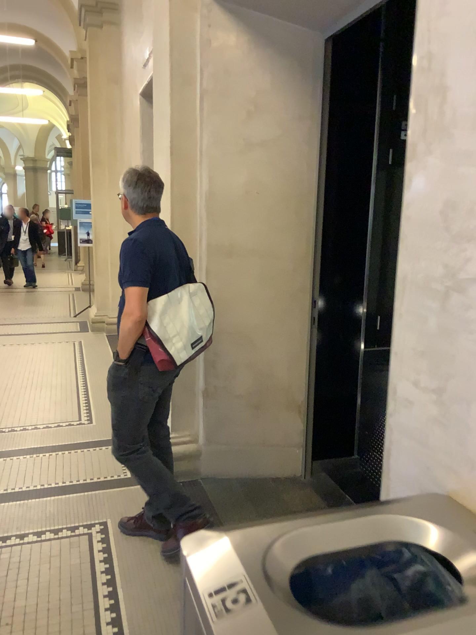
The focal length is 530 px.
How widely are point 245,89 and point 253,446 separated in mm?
2068

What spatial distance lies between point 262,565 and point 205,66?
104 inches

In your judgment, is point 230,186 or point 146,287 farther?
point 230,186

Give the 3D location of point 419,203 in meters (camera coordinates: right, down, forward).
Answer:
(0.40, -0.25, 1.17)

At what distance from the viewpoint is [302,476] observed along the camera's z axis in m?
3.28

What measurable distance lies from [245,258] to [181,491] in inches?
52.1

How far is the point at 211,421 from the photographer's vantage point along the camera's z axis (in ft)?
10.5

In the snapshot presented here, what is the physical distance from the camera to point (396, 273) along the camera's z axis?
4.20ft

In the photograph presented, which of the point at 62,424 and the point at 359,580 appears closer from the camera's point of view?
the point at 359,580

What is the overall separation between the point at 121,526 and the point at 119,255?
55.0 inches

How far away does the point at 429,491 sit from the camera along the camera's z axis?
3.88 feet

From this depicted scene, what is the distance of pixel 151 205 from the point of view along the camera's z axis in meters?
2.33

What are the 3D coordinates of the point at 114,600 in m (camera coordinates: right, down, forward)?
(-0.52, 1.18, 2.18)

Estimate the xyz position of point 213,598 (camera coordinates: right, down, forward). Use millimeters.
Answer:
(-39, 423, 790)

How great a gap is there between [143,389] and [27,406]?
2388mm

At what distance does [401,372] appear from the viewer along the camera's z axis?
125 centimetres

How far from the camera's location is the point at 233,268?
3033 mm

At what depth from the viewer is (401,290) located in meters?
1.25

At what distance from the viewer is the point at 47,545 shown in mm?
2533

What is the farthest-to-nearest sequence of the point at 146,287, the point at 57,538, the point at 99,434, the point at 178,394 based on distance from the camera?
the point at 99,434
the point at 178,394
the point at 57,538
the point at 146,287

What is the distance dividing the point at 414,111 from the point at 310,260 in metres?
1.87

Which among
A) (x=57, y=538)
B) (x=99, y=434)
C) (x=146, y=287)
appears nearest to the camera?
(x=146, y=287)
